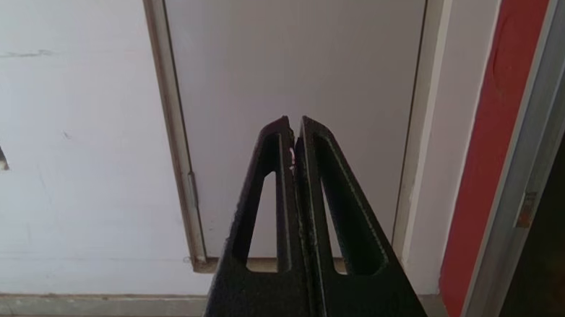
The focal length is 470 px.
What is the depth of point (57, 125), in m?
1.077
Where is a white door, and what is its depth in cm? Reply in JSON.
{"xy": [295, 31], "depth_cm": 94.1}
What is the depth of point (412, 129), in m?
1.048
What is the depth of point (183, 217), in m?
1.212
